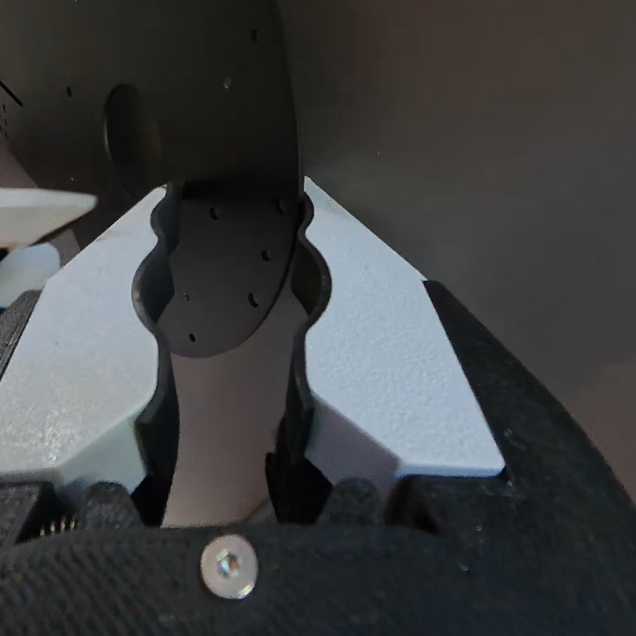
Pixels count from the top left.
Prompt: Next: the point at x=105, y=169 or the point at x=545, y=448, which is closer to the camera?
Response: The point at x=545, y=448.

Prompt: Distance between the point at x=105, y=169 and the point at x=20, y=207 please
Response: ~4.9 centimetres.

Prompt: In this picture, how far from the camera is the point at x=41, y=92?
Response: ~19.3 centimetres.

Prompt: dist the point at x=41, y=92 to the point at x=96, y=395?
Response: ~19.3 centimetres.

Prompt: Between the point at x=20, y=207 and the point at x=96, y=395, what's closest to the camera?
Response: The point at x=96, y=395.

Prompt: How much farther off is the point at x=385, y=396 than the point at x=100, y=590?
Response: ~2.7 centimetres.

